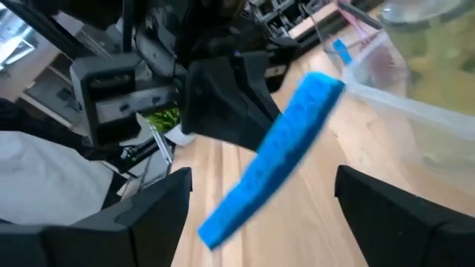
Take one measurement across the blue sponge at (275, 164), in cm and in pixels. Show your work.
Actual size ≈ 1.7 cm
Edges: (257, 152), (288, 174)
Size in the image = √((288 − 257)² + (174 − 152)²) = 38 px
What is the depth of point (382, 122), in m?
0.356
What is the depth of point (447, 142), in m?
0.201
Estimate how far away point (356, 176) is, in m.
0.091
